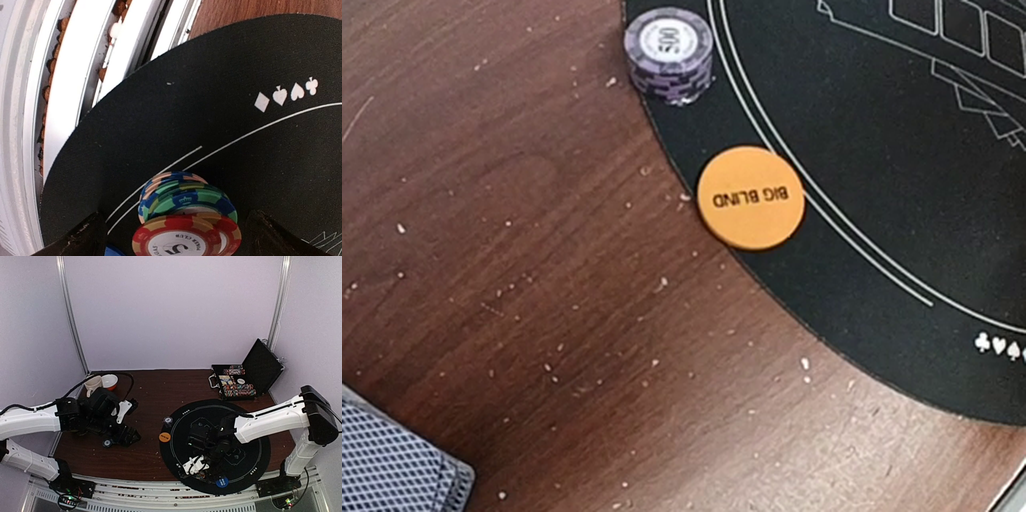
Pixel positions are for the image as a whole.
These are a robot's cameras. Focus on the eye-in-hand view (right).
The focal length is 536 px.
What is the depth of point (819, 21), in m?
0.267
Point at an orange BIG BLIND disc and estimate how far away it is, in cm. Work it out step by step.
Position in the image: (750, 196)
Edge pixels: (711, 159), (788, 237)
Apparent size = √((788 - 711)² + (237 - 159)²) = 110 px
Physical size ≈ 4.9 cm
Distance = focal length · physical size / apparent size = 536 · 4.9 / 110 = 23.9 cm
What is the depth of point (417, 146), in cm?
22.7
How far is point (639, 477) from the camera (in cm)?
21.2
